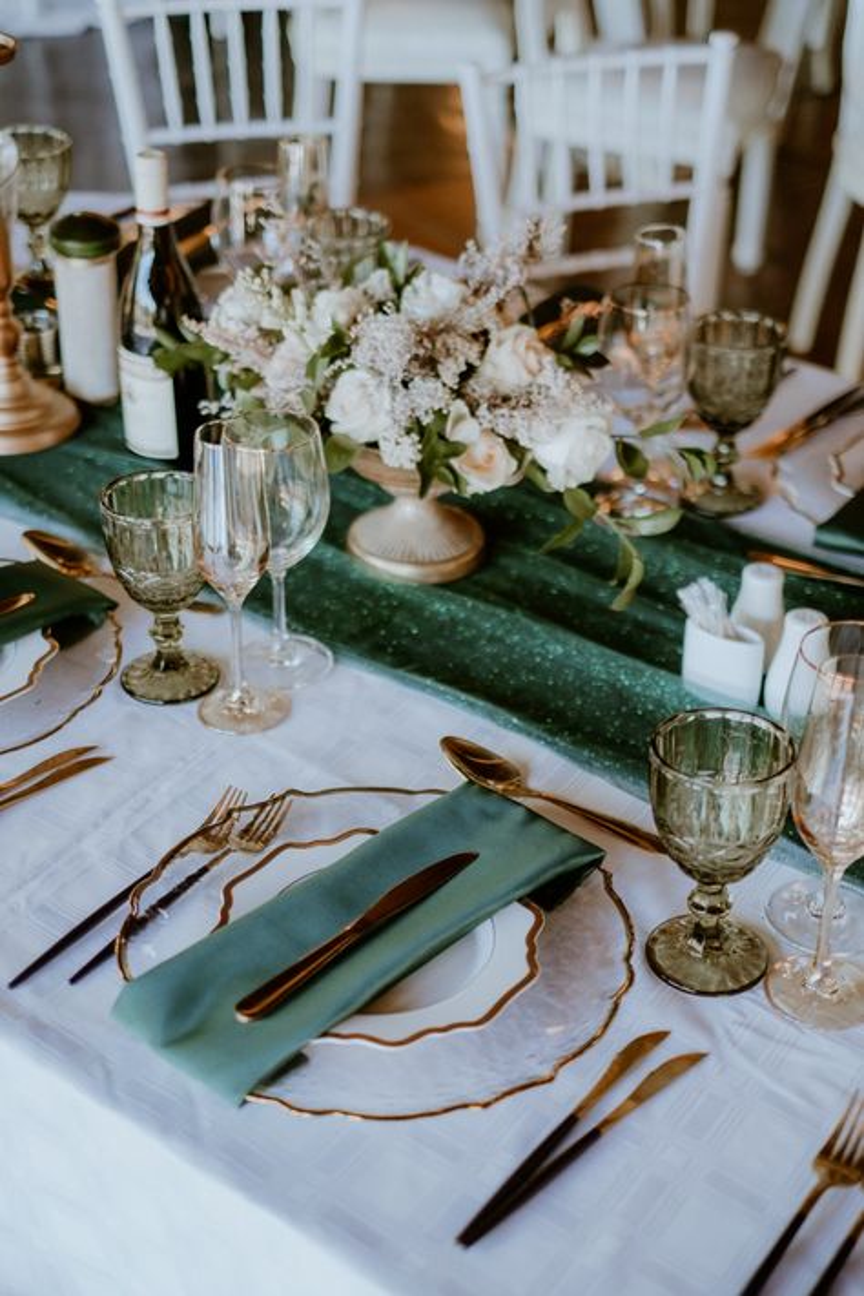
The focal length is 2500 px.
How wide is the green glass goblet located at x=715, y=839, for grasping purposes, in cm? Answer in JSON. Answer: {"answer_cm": 7}
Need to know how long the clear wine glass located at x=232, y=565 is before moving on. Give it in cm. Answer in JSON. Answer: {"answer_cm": 21}
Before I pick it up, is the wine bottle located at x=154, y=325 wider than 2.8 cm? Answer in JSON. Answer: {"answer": true}
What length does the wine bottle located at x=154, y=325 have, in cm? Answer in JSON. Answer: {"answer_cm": 26}
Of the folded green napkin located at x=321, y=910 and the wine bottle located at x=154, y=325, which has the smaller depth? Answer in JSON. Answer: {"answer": "folded green napkin"}
